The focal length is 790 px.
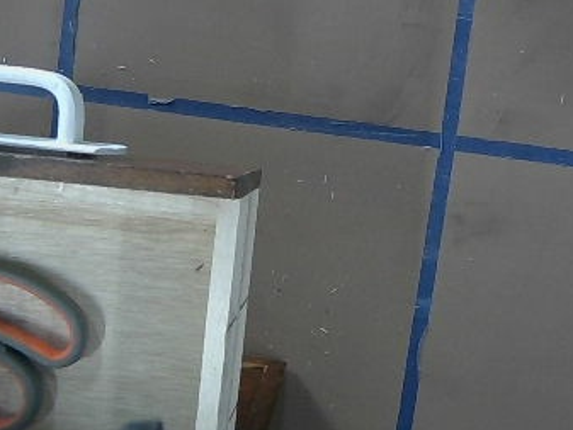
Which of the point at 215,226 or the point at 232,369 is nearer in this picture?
the point at 215,226

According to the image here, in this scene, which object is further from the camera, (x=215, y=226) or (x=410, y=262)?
(x=410, y=262)

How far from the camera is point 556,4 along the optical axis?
0.46 m

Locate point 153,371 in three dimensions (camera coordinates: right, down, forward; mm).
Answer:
(-55, 65, 340)

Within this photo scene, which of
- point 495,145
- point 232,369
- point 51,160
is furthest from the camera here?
point 495,145

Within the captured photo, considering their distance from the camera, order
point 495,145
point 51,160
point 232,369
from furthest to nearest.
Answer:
point 495,145, point 232,369, point 51,160

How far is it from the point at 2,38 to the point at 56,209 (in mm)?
221

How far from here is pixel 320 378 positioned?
515 millimetres

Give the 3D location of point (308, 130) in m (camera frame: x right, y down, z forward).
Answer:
(0.014, -0.053, 0.491)

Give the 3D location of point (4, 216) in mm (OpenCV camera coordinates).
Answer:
(-115, 0, 331)

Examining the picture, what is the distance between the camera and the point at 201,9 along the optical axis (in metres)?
0.48

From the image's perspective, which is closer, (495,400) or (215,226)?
(215,226)

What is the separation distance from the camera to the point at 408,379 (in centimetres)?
50.9

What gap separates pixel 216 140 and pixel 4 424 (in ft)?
0.71

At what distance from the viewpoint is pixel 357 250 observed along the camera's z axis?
49.9 cm

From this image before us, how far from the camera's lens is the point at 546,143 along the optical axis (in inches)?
18.77

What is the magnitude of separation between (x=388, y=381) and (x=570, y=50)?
0.24m

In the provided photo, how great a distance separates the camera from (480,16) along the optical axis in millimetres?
468

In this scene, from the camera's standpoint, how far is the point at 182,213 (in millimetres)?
326

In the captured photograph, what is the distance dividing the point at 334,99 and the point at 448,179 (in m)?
0.09

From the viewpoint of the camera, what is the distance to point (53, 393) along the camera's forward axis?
344mm

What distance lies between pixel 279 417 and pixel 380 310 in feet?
0.31

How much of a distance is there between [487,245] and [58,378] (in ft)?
0.88
